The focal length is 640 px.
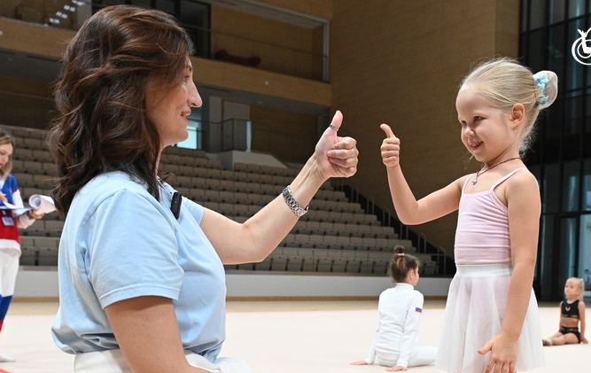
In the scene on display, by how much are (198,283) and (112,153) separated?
10.8 inches

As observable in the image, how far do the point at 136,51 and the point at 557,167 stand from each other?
1467 cm

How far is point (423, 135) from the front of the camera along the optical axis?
16246mm

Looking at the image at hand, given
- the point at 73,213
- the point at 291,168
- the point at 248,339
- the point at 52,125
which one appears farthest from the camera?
the point at 291,168

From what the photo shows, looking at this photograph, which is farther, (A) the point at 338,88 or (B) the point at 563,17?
(A) the point at 338,88

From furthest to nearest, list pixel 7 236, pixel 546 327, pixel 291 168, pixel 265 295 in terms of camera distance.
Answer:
pixel 291 168
pixel 265 295
pixel 546 327
pixel 7 236

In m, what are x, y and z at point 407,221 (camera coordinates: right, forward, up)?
(0.39, 2.20, -0.12)

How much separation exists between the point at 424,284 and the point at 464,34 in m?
6.29

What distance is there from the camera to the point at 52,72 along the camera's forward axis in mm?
16101

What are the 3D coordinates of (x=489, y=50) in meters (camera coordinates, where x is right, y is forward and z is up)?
(4.53, 14.84, 3.19)

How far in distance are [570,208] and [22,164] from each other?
1180cm

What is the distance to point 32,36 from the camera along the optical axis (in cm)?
1461

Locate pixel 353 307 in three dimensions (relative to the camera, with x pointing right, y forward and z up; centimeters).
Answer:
(97, 1053, -201)

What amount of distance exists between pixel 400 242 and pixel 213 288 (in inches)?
589

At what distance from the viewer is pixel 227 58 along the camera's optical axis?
17617mm

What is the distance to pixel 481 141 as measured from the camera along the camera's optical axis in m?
1.88

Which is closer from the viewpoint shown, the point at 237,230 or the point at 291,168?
the point at 237,230

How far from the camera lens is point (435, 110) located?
16000mm

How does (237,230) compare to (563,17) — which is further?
(563,17)

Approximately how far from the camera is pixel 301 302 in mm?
11642

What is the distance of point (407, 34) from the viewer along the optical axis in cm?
1697

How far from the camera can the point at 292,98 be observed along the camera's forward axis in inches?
713

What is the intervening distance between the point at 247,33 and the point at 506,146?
59.7 ft
